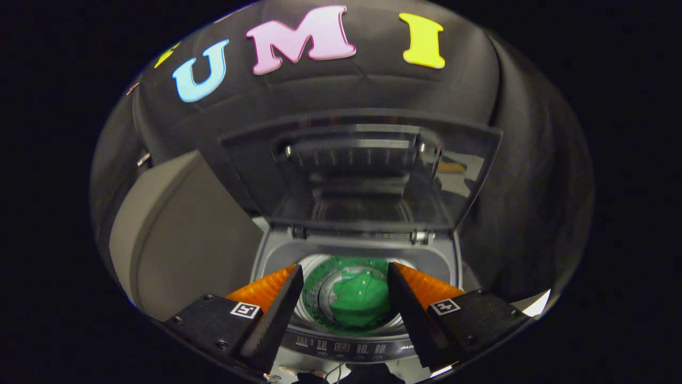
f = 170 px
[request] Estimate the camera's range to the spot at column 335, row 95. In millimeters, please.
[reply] roughly 495 mm
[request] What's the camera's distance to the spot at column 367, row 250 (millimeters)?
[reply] roughly 305 mm
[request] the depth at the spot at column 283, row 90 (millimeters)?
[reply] roughly 463 mm
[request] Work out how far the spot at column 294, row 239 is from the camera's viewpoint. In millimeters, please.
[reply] roughly 322 mm
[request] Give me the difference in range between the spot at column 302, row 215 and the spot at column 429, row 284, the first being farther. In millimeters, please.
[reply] roughly 206 mm
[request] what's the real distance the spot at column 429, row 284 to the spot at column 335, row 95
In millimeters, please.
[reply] roughly 617 mm
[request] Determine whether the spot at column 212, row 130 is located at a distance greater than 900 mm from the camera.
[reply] no
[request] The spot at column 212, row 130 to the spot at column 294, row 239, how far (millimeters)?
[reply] roughly 693 mm
